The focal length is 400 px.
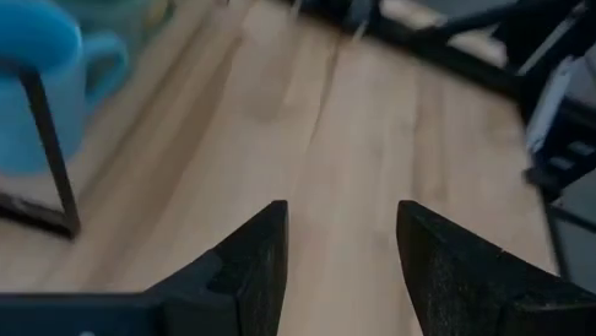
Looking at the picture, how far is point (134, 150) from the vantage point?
393 mm

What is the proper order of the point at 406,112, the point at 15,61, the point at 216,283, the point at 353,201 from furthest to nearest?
the point at 406,112, the point at 353,201, the point at 15,61, the point at 216,283

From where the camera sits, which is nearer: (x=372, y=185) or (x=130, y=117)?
(x=130, y=117)

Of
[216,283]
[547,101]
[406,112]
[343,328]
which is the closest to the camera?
[216,283]

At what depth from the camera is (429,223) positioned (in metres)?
0.09

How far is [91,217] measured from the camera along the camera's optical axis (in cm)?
34.4

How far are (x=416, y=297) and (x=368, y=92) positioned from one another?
1.635ft

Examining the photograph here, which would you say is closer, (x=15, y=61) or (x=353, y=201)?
(x=15, y=61)

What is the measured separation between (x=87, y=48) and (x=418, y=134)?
0.41 meters

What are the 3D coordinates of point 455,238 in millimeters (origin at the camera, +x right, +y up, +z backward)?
(33, -15, -81)

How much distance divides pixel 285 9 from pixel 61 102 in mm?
444

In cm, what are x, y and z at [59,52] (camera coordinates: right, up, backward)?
(-16.5, 8.0, -27.6)

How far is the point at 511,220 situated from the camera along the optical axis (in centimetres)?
50.5

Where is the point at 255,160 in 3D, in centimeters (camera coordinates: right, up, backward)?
(-4.5, 0.9, -43.2)

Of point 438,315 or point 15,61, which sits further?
point 15,61

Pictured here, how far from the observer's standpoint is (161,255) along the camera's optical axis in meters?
0.34

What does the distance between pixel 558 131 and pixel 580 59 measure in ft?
0.46

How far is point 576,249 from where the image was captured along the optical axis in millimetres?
1769

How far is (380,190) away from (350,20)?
0.32 m

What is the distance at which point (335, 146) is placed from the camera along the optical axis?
48.2cm

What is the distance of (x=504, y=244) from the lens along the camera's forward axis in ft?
1.56

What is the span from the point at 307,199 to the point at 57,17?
26.8 cm

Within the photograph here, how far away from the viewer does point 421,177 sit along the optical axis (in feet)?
1.63
